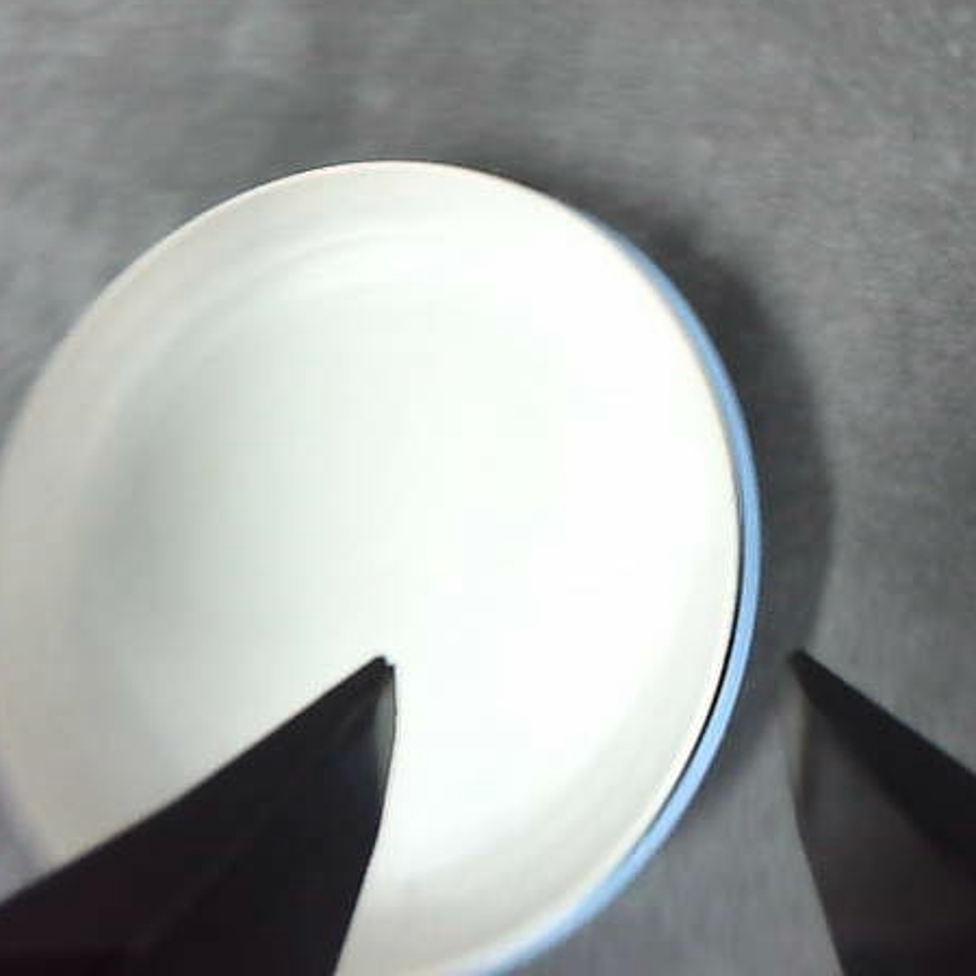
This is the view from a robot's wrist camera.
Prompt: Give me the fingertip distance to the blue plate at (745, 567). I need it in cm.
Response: 8.4 cm

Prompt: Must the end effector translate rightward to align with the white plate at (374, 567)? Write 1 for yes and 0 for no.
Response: 0

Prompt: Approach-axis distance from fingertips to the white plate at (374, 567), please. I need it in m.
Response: 0.126 m

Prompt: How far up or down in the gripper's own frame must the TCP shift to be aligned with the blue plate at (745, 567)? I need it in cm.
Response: down 2.2 cm

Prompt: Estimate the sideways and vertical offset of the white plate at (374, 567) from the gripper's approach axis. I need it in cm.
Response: left 5.6 cm and down 5.0 cm

